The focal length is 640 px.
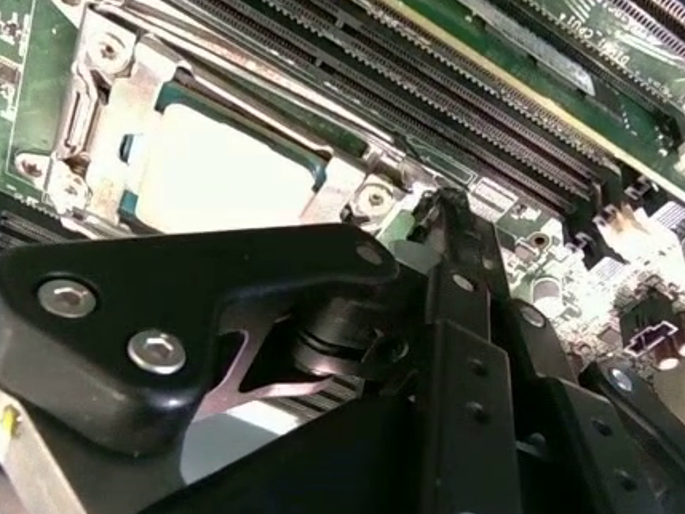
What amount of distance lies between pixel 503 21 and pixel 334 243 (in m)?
0.05

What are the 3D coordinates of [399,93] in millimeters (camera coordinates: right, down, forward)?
(13, -37, 144)

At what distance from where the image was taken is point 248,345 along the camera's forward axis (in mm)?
103

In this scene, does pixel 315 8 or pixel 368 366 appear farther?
pixel 315 8

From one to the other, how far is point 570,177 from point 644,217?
0.02 meters

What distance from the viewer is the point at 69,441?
0.245 feet

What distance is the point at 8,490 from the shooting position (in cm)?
8.4

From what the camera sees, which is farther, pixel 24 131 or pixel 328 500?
pixel 24 131

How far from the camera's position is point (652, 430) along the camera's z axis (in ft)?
0.33

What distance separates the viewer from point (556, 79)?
11.4 cm

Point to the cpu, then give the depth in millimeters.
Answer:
[221,174], 162 millimeters

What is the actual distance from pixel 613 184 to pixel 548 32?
0.04 meters

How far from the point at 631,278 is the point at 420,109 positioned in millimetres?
78

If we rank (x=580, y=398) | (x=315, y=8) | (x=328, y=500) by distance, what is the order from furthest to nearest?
(x=315, y=8)
(x=580, y=398)
(x=328, y=500)

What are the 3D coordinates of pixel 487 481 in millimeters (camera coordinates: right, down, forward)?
(17, 26, 71)

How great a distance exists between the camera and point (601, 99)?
0.384 ft

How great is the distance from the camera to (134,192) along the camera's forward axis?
174 mm

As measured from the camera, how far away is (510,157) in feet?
0.49
